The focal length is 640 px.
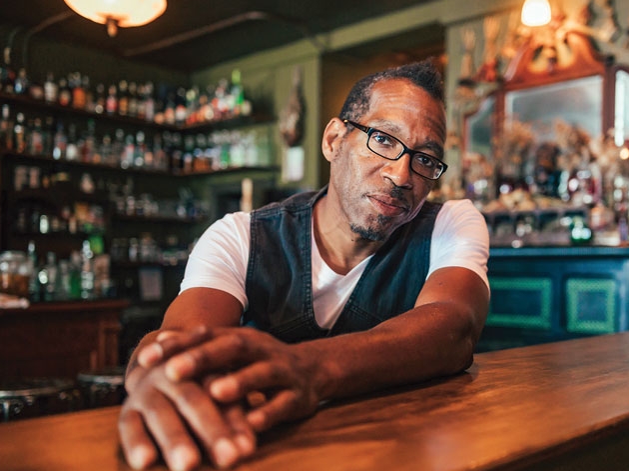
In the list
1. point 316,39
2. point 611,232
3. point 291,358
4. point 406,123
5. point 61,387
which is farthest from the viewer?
point 316,39

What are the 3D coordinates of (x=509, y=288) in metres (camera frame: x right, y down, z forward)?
(1.31, 0.36, 4.24)

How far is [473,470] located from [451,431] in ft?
0.39

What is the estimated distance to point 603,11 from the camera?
439 centimetres

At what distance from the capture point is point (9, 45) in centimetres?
615

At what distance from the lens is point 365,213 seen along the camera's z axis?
139 cm

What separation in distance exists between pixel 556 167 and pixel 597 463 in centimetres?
406

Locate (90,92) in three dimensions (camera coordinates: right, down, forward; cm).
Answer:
(-227, -145, 668)

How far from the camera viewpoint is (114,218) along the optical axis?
22.0ft

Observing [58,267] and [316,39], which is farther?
[316,39]

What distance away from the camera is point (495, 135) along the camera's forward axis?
4.93 meters

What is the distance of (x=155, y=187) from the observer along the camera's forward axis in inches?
285

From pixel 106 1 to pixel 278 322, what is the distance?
7.80ft

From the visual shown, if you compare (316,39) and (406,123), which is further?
(316,39)

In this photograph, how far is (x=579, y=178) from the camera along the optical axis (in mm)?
4248

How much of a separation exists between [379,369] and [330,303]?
0.67 m

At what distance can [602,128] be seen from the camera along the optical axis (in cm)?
430

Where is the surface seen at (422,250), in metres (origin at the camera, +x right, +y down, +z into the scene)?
(0.26, 0.04, 1.54)

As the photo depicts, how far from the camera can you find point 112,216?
6.58 meters

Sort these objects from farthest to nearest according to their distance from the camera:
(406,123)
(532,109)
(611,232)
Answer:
(532,109) > (611,232) > (406,123)

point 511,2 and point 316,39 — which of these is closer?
point 511,2

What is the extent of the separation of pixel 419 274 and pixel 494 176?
11.5 ft

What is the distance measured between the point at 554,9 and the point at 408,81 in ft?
12.2
